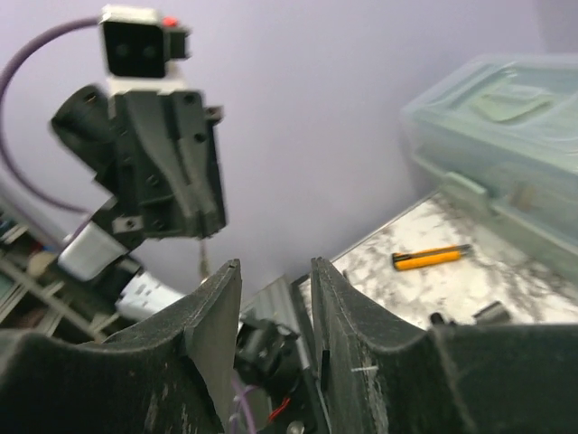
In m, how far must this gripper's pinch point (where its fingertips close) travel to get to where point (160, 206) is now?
0.127

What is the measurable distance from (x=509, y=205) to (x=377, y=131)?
0.345 metres

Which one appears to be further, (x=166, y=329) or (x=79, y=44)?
(x=79, y=44)

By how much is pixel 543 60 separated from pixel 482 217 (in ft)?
0.794

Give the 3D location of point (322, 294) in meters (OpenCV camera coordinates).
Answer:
(0.009, 0.022, 0.106)

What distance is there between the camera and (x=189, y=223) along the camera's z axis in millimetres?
182

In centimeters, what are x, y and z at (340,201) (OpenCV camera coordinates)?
(10.9, -4.1, 80.2)

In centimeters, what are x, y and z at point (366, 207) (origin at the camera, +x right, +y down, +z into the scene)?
(17.2, -2.8, 81.9)

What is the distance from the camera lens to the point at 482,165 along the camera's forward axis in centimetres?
48.2

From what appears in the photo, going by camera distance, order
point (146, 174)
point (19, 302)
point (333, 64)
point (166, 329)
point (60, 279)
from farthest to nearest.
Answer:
point (19, 302)
point (333, 64)
point (60, 279)
point (146, 174)
point (166, 329)

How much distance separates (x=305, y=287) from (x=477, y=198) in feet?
1.339

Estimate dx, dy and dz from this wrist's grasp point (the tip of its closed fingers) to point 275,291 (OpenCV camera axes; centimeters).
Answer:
(-3.4, 15.0, 68.9)

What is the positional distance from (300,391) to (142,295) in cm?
29.6

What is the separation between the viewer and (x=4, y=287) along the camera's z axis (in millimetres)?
2174

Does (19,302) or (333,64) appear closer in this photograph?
(333,64)

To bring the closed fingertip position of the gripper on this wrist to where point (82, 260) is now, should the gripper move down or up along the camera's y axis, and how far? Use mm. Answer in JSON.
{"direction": "down", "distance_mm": 36}

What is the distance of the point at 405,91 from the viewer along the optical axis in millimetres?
722

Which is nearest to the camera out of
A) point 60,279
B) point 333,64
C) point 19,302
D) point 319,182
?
point 60,279

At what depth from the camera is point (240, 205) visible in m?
0.769

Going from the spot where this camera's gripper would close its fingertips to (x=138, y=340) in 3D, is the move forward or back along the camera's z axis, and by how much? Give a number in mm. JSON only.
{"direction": "back", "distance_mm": 82}

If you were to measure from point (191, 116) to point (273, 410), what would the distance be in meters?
0.512

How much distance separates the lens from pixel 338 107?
0.714m

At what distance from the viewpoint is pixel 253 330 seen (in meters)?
0.545

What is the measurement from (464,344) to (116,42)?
0.911 feet

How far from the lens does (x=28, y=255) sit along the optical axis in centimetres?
224.6

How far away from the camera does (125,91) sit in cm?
24.5

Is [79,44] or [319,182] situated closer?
[79,44]
